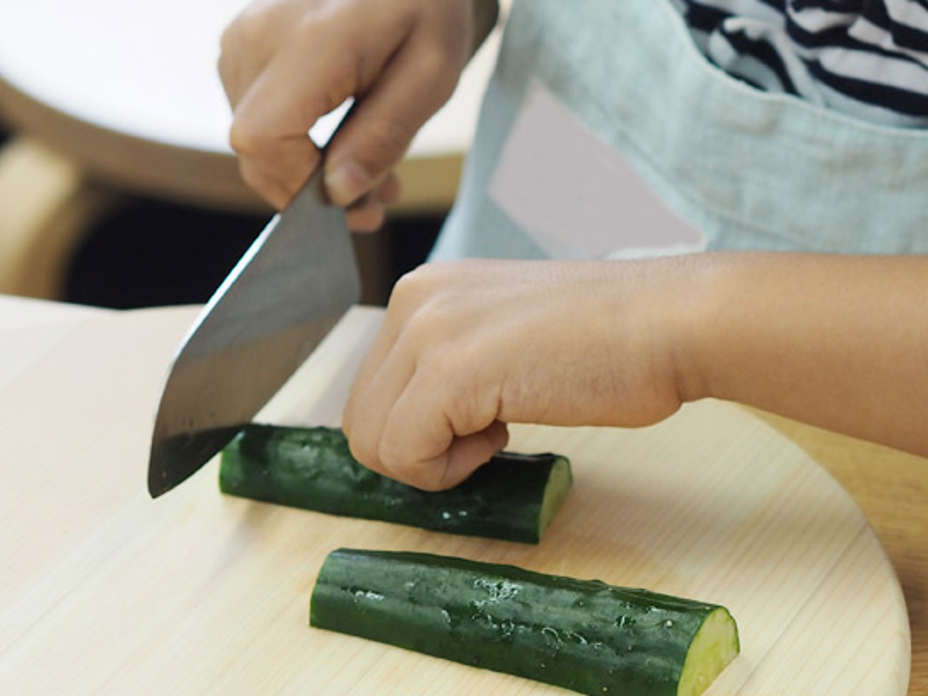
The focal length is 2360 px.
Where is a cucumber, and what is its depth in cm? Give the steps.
Position in the image: (531, 625)
Endpoints: (316, 584), (729, 659)
Apparent span = √((729 − 316)² + (659 − 584)²) = 420 px
Physical span ≈ 11.3 cm
Distance = focal length × physical span ÷ apparent span = 2360 × 11.3 ÷ 420 = 63.5 cm
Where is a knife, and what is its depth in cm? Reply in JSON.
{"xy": [266, 318], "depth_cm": 71.3}
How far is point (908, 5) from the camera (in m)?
0.730
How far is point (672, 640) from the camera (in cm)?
61.9
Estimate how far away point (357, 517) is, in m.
0.688
